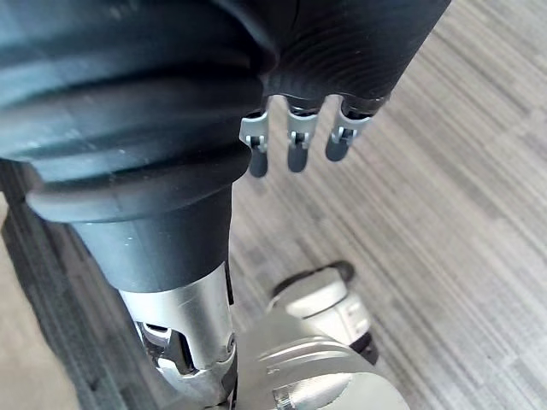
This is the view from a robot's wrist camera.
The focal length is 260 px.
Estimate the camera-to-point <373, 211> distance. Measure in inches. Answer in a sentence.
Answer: The z-distance from the camera to point <373, 211> is 23.4 inches.
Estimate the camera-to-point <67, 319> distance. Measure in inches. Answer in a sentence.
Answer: The z-distance from the camera to point <67, 319> is 24.6 inches.
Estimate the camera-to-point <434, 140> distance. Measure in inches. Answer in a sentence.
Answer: The z-distance from the camera to point <434, 140> is 24.0 inches.
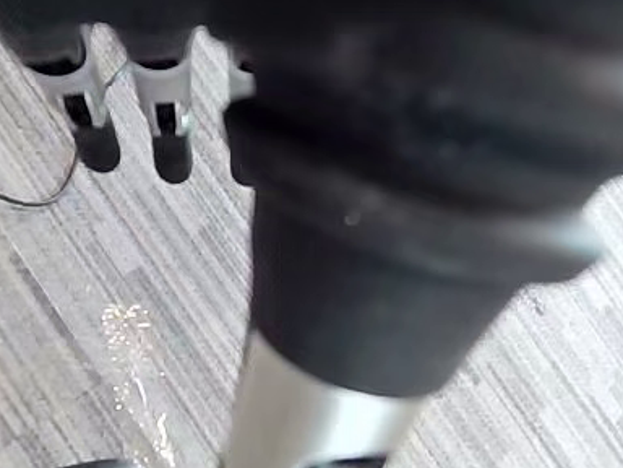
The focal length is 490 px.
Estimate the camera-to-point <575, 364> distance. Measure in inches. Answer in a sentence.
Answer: The z-distance from the camera to point <575, 364> is 33.5 inches.
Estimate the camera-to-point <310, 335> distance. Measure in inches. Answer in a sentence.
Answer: The z-distance from the camera to point <310, 335> is 2.6 inches.
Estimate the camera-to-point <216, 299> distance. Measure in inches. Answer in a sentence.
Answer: The z-distance from the camera to point <216, 299> is 25.5 inches.
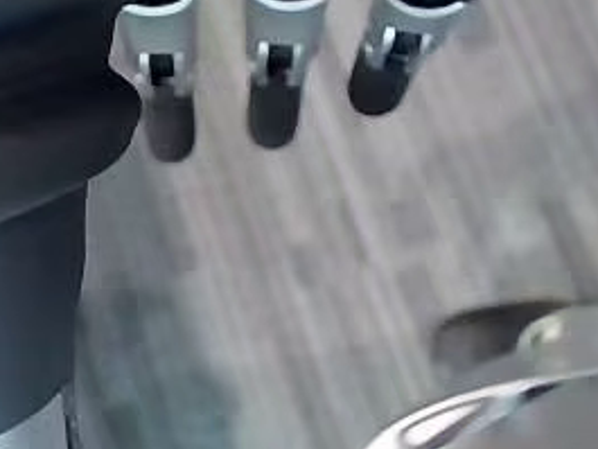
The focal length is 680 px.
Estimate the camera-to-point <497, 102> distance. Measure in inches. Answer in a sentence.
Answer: The z-distance from the camera to point <497, 102> is 23.6 inches.
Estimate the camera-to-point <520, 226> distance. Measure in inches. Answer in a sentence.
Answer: The z-distance from the camera to point <520, 226> is 22.7 inches.
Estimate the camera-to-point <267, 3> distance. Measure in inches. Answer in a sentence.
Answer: The z-distance from the camera to point <267, 3> is 5.4 inches.
